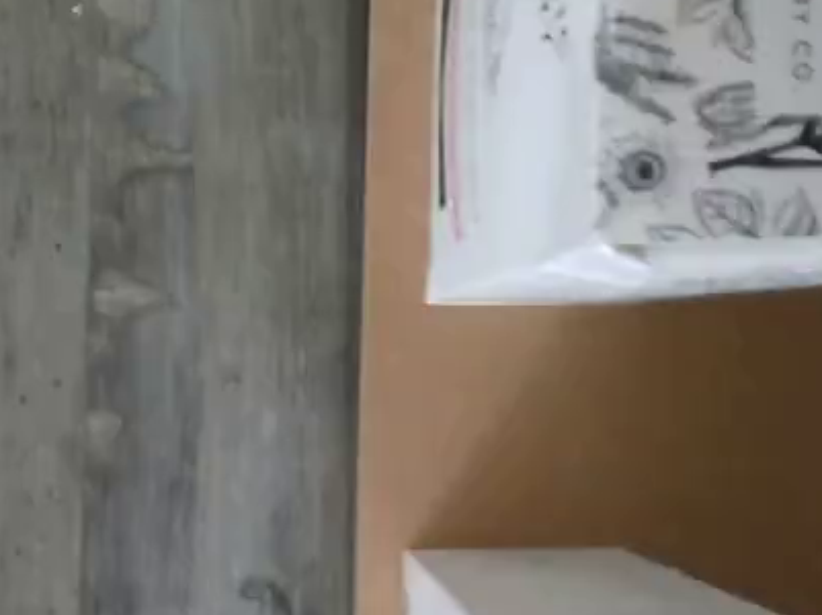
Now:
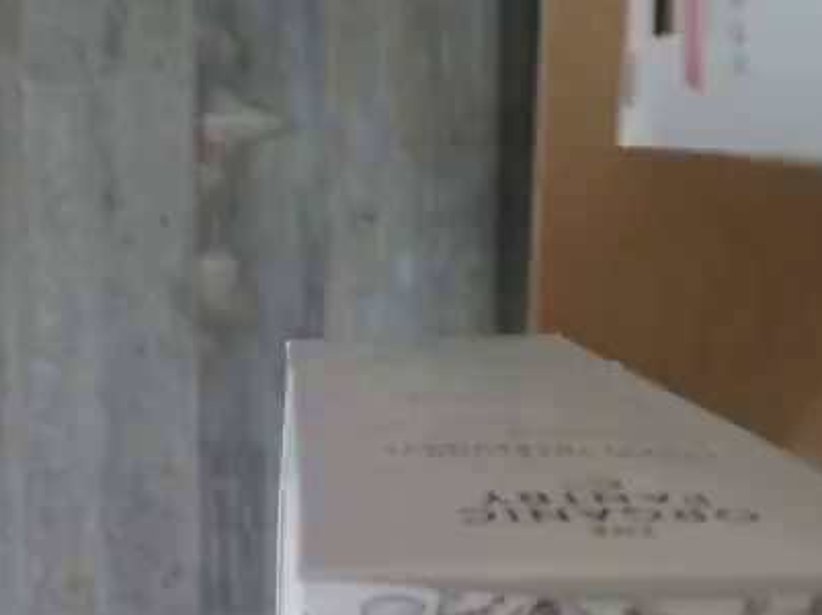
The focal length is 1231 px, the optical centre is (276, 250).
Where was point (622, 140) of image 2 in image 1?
[427, 298]
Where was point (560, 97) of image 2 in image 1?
[378, 258]
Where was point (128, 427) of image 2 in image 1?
[16, 574]
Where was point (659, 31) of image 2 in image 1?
[441, 202]
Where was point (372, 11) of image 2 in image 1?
[239, 205]
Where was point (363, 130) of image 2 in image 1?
[232, 304]
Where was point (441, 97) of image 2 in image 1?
[299, 277]
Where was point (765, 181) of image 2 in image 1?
[548, 328]
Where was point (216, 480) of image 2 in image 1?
out of view
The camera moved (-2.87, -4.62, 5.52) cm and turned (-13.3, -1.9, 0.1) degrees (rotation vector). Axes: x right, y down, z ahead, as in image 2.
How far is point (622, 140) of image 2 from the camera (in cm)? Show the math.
Same point in image 1: (427, 298)
Lens distortion: small
Corrected for the turn = (427, 298) rotated by (13.3, 1.9, -0.1) degrees = (472, 8)
Shift in x = 472 - 622 = -150 px
Pixels from centre = 472 - 276 = 196 px
Depth = (focal length * move right - pixels from centre * move ahead) / shift = (1231 * (-2.87) - 196 * 5.52) / (-150) = (-3532.97 - 1081.92) / (-150) = -4614.89 / (-150) = 30.8 cm
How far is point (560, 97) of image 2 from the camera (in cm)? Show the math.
Same point in image 1: (378, 258)
Lens distortion: small
Corrected for the turn = (378, 258) rotated by (13.3, 1.9, -0.1) degrees = (422, -33)
Shift in x = 422 - 560 = -138 px
Pixels from centre = 422 - 276 = 146 px
Depth = (focal length * move right - pixels from centre * move ahead) / shift = (1231 * (-2.87) - 146 * 5.52) / (-138) = (-3532.97 - 805.92) / (-138) = -4338.89 / (-138) = 31.4 cm
